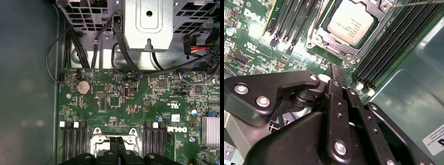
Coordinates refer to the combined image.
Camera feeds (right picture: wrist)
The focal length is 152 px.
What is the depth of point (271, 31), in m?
0.178
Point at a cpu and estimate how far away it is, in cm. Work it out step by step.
Pixel: (352, 21)
Endpoints: (335, 11), (367, 31)
Span in the image = √((367 − 335)² + (31 − 11)²) = 38 px
Real span ≈ 4.3 cm
Depth = focal length × real span ÷ span in the image = 152 × 4.3 ÷ 38 = 17.2 cm
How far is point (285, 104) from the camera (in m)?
0.105
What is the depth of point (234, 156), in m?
0.184
